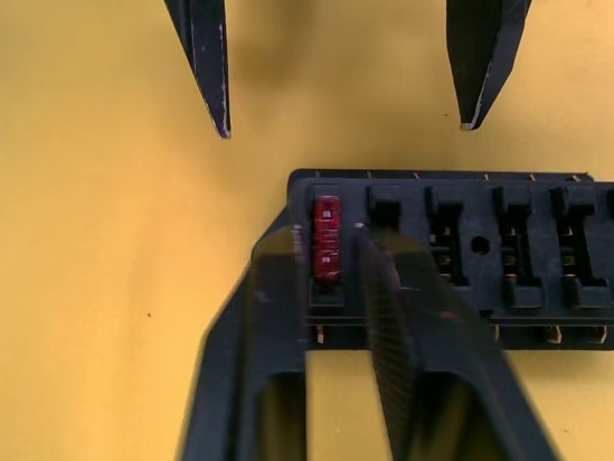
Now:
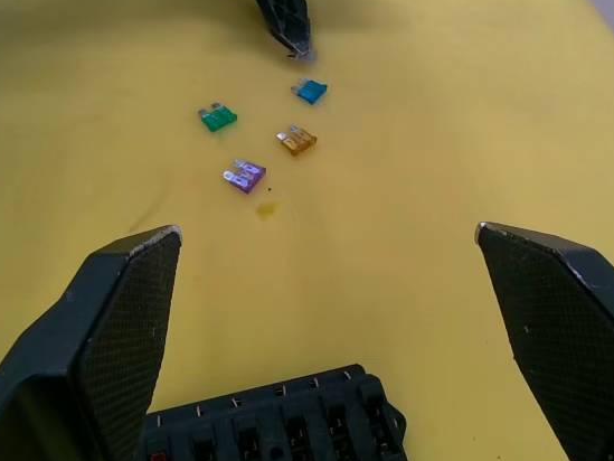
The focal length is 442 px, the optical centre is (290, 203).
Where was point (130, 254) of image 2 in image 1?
on the gripper
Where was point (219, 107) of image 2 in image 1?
out of view
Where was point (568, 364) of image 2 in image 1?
on the gripper
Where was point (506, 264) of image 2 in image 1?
on the gripper
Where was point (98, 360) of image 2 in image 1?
on the gripper
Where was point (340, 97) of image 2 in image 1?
out of view
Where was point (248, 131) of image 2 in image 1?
out of view
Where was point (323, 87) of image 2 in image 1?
out of view
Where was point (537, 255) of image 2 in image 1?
on the gripper
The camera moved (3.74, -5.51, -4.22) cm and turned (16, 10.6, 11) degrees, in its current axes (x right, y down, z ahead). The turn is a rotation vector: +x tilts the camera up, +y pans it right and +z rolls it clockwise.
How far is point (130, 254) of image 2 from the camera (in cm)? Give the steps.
Same point in image 1: it moves with the camera, so can't triangulate
Depth: about 7.5 cm
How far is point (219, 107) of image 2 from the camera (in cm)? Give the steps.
Same point in image 1: out of view, so can't triangulate
Depth: about 27.4 cm
